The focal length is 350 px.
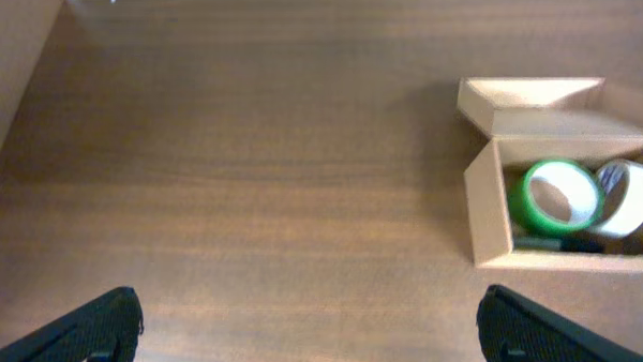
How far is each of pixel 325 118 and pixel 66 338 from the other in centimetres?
49.7

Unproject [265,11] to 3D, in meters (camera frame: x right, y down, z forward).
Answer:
(-0.104, -0.313, 0.639)

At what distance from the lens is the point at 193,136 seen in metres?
0.546

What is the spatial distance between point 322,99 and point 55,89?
0.474m

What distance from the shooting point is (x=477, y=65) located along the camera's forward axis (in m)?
0.563

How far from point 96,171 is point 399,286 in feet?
1.578

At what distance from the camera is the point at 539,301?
0.426 m

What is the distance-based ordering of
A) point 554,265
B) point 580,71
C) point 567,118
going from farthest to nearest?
point 580,71, point 567,118, point 554,265

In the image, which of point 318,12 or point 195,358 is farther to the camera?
point 318,12

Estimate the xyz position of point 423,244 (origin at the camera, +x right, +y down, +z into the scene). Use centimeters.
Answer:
(13.5, 8.4, 46.0)

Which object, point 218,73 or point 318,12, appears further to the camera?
point 318,12

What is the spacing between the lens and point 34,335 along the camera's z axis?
6.5 centimetres

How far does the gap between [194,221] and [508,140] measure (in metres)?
0.422

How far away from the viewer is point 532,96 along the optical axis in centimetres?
51.1

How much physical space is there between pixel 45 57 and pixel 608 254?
0.947 metres

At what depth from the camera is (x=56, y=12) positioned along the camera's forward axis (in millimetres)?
672

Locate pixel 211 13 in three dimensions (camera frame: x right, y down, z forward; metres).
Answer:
(-0.206, -0.314, 0.646)

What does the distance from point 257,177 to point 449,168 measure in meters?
0.277

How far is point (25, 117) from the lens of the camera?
1.910ft

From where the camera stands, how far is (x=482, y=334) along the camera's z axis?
95 mm

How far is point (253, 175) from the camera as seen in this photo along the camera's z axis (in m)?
0.514

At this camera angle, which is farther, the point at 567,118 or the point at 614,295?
the point at 567,118

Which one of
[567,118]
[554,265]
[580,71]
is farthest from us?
[580,71]
